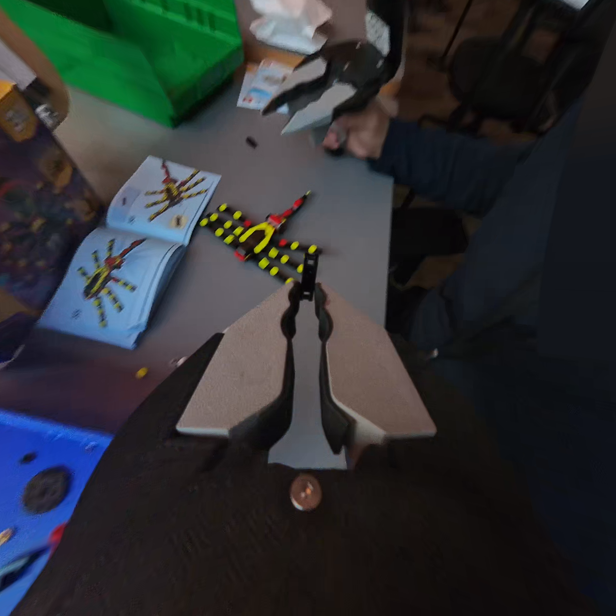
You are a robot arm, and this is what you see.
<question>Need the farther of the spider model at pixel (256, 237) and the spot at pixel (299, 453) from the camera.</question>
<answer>Looks like the spider model at pixel (256, 237).</answer>
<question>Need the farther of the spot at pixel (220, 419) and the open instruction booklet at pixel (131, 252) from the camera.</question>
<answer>Looks like the open instruction booklet at pixel (131, 252).</answer>
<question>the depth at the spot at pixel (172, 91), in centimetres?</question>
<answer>38.0 cm, roughly.</answer>
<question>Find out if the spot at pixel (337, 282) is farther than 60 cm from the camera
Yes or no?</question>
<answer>no</answer>
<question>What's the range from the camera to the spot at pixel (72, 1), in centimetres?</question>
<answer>The camera is 44.6 cm from the spot at pixel (72, 1).</answer>
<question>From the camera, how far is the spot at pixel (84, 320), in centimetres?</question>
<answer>27.6 cm from the camera.</answer>
